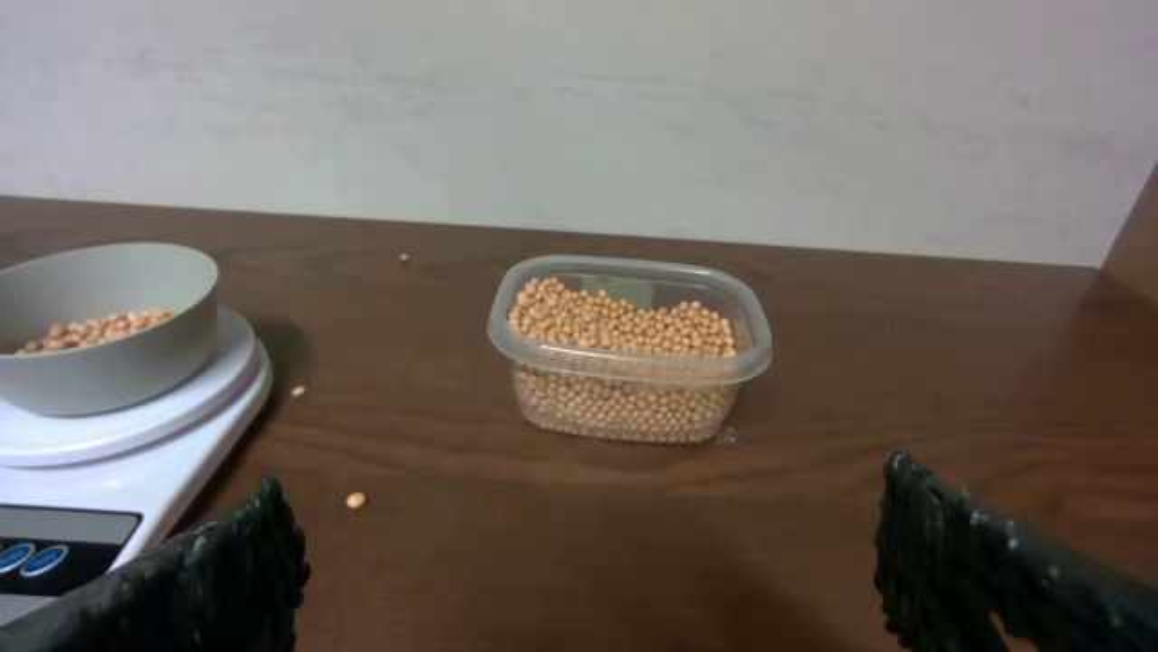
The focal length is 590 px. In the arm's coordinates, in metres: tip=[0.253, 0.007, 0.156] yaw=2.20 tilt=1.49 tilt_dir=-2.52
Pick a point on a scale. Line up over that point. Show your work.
Scale: pixel (105, 471)
Spot straight below the gripper: below the picture
Offset right in the picture ≈ -0.218 m
Offset up in the picture ≈ 0.141 m
Picture right, in the arm's axes = (cos(yaw), sin(yaw)) = (cos(2.20), sin(2.20)) = (-0.589, 0.808)
Picture up, in the arm's axes = (-sin(yaw), cos(yaw)) = (-0.808, -0.589)
Move = offset right × picture right + offset up × picture up = -0.218 × (-0.589, 0.808) + 0.141 × (-0.808, -0.589) = (0.014, -0.259) m
Target = tip + move = (0.253, 0.007) + (0.014, -0.259) = (0.267, -0.252) m
Distance to move = √(0.014² + (-0.259)²) = 0.259 m
Lined up to begin with (within 0.02 m)? 0.259 ≥ 0.02, so no
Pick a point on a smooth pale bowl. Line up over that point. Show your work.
Smooth pale bowl: pixel (85, 283)
Spot straight below the gripper: below the picture
Offset right in the picture ≈ -0.282 m
Offset up in the picture ≈ 0.238 m
Picture right, in the arm's axes = (cos(yaw), sin(yaw)) = (cos(2.20), sin(2.20)) = (-0.589, 0.808)
Picture up, in the arm's axes = (-sin(yaw), cos(yaw)) = (-0.808, -0.589)
Move = offset right × picture right + offset up × picture up = -0.282 × (-0.589, 0.808) + 0.238 × (-0.808, -0.589) = (-0.026, -0.368) m
Target = tip + move = (0.253, 0.007) + (-0.026, -0.368) = (0.227, -0.361) m
Distance to move = √((-0.026)² + (-0.368)²) = 0.369 m
Lined up to begin with (within 0.02 m)? 0.369 ≥ 0.02, so no
